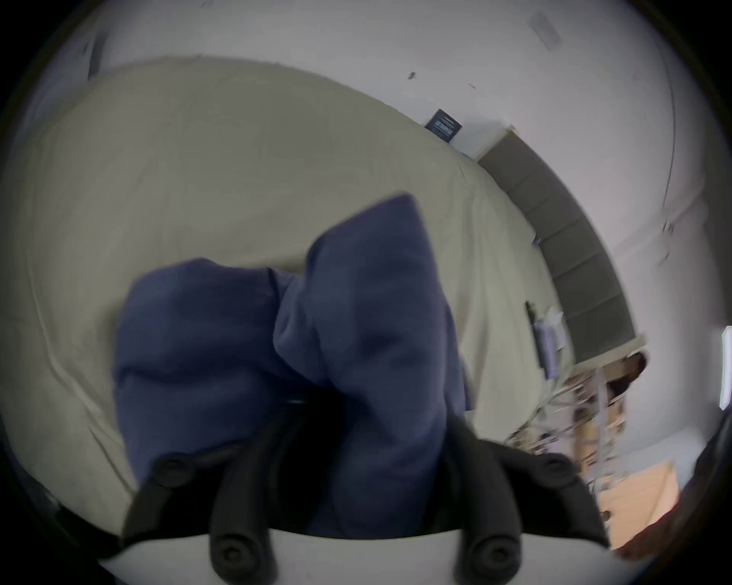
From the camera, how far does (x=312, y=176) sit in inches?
8.82

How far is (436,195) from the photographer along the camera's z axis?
1.274ft

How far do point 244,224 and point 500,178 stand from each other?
1.162 m

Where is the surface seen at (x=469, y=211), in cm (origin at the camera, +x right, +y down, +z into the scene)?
(24.5, -19.4, 45.6)

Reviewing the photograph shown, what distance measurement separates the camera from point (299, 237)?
7.16 inches

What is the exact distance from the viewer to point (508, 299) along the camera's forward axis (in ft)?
1.295

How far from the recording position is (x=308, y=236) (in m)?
0.187

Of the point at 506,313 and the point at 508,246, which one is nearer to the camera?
the point at 506,313

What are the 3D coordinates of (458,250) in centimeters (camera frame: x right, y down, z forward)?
(15.4, -7.1, 33.7)

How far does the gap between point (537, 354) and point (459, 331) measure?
0.337 meters

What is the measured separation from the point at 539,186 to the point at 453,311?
922 millimetres

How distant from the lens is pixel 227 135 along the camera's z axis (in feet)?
0.597

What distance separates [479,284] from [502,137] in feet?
3.708

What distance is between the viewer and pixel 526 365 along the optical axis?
0.349 metres

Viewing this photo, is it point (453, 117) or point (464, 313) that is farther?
point (453, 117)

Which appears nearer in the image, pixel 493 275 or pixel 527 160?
pixel 493 275

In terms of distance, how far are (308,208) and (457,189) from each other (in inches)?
17.38

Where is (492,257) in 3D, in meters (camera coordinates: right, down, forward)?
(0.278, -0.079, 0.423)

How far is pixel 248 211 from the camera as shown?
0.535 ft

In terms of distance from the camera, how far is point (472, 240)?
1.289 feet

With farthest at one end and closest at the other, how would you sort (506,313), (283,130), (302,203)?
(506,313)
(283,130)
(302,203)

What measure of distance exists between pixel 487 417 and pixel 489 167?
118.2cm

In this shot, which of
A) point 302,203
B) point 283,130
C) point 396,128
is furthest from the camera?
point 396,128
